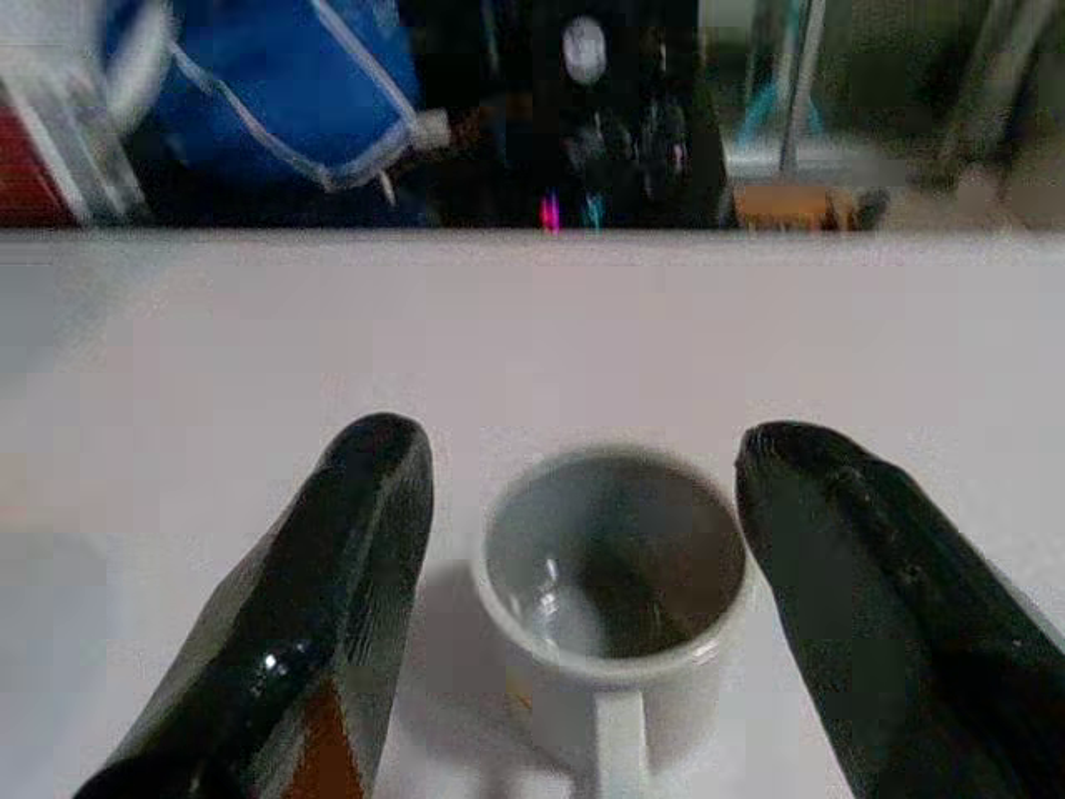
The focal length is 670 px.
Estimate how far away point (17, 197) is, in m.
0.601
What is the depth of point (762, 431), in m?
0.096
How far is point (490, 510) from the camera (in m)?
0.214
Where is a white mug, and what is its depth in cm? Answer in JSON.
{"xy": [611, 570], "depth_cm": 26.4}
